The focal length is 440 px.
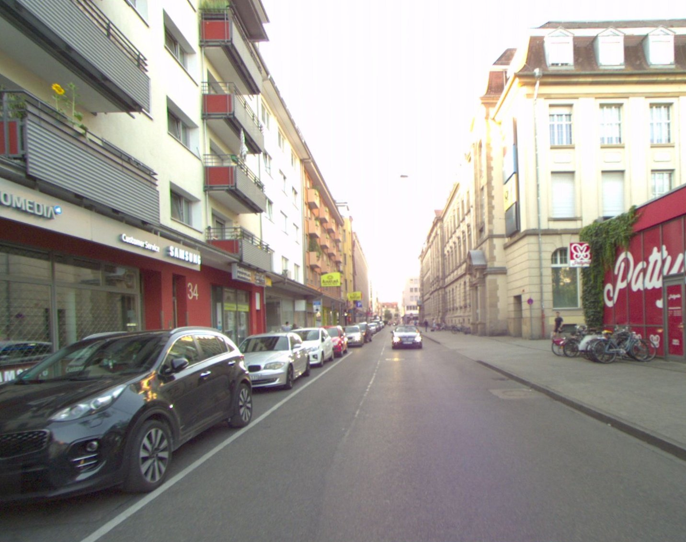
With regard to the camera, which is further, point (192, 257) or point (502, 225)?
point (502, 225)

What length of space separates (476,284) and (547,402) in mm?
29984

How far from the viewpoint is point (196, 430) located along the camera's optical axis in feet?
18.1

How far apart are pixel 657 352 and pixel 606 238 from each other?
16.4 feet

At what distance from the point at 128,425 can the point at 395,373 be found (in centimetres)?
1022

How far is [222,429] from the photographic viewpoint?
6404mm

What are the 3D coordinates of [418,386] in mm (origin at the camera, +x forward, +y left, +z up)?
(10939, -2009, -2988)

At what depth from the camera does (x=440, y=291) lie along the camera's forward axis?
69.7 metres

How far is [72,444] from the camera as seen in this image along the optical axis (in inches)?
153

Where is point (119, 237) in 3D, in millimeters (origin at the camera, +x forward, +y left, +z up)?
(10648, 4794, 655)

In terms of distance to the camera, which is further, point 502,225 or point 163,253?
point 502,225

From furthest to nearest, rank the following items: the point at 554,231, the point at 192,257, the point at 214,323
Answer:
the point at 554,231 → the point at 214,323 → the point at 192,257

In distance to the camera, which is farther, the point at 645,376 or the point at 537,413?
the point at 645,376

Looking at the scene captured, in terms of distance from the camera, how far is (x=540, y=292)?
1073 inches

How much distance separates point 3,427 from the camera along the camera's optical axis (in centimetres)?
408

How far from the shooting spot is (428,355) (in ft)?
64.7

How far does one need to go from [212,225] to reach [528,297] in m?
19.6

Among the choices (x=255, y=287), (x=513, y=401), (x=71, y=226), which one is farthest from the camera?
(x=255, y=287)

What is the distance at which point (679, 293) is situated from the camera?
37.3 feet

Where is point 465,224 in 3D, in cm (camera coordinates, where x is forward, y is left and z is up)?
(4774, -1382, 510)

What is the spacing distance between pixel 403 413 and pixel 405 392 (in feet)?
7.57

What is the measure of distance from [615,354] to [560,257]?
1725cm

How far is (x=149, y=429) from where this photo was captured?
15.0 feet
